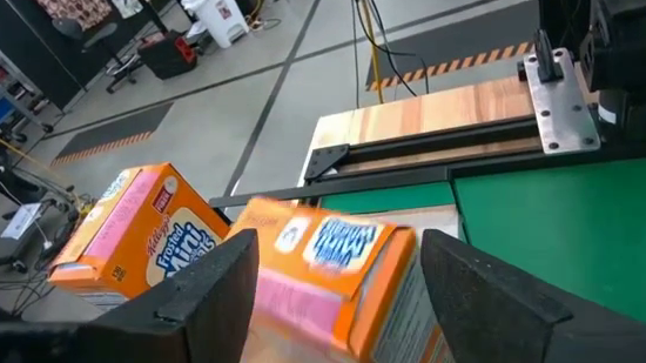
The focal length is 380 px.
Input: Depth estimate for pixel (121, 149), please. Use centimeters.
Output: approx. 310.0 cm
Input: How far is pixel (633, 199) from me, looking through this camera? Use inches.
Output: approx. 14.3 in
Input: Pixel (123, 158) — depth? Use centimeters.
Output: approx. 297.2 cm
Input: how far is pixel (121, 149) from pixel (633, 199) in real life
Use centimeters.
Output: approx. 338.8 cm
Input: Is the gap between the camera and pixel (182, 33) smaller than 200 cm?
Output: no
